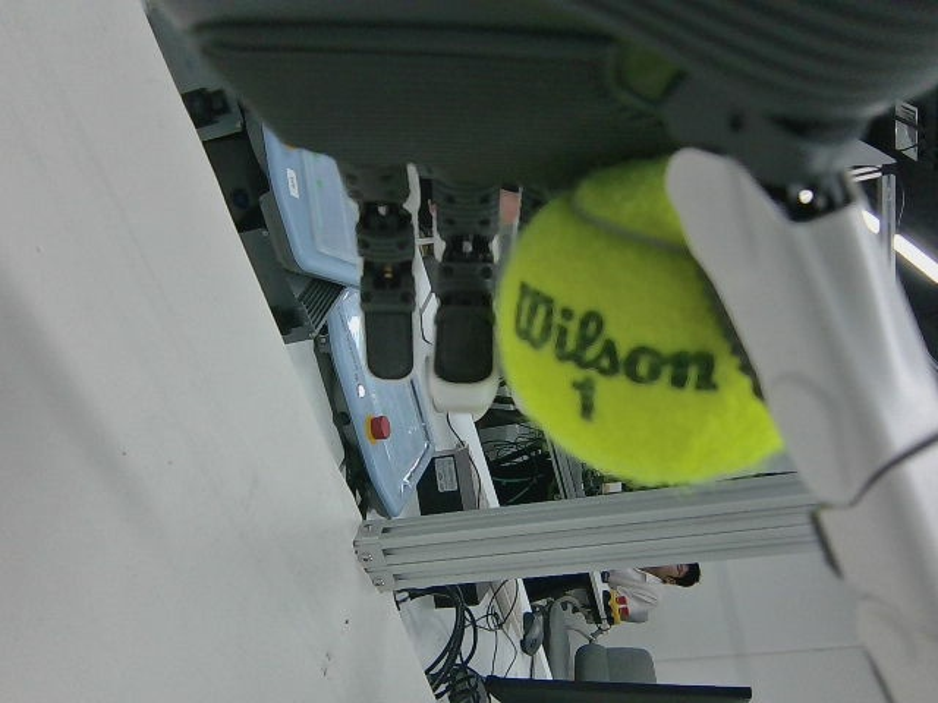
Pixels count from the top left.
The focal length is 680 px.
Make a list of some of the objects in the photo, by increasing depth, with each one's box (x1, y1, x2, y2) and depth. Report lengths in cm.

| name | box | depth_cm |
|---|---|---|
| aluminum profile beam | [355, 475, 816, 590] | 55.4 |
| red emergency stop button | [366, 416, 391, 442] | 83.4 |

